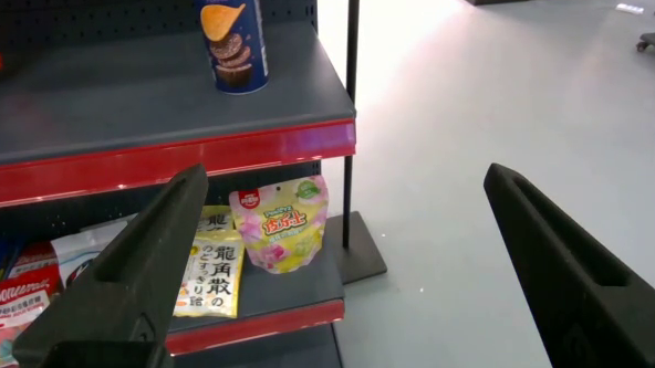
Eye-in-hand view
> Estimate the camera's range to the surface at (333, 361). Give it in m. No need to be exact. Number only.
1.02
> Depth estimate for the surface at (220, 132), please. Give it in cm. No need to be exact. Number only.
38
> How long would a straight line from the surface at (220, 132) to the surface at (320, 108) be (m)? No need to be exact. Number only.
0.11
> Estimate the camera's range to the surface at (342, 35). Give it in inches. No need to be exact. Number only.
102
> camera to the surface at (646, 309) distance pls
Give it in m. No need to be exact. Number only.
0.07
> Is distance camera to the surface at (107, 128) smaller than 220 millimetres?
No.
